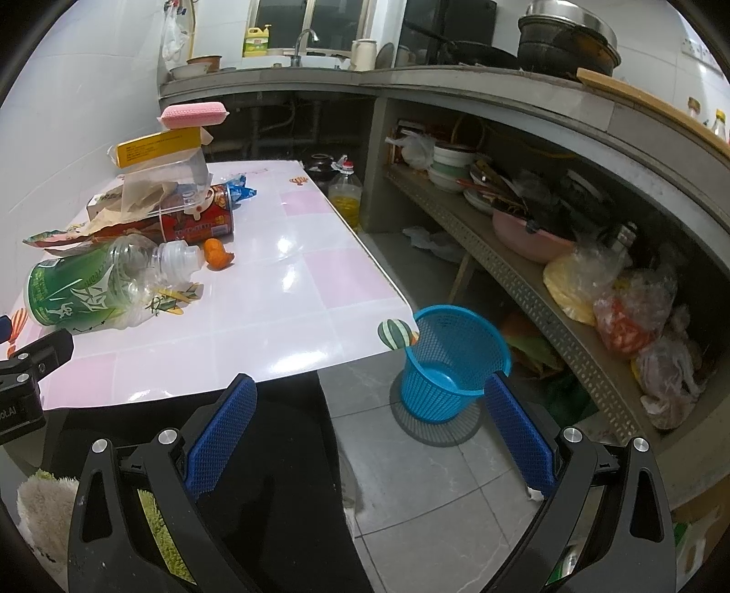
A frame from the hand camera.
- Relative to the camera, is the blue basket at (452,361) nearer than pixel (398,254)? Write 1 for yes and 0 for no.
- 1
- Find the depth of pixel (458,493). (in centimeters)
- 51.3 cm
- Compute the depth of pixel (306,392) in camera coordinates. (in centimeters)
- 24.7 cm
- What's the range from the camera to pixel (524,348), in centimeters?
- 68.7 cm
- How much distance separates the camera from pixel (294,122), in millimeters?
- 1224 mm
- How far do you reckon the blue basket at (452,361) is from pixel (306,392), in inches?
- 22.7 in
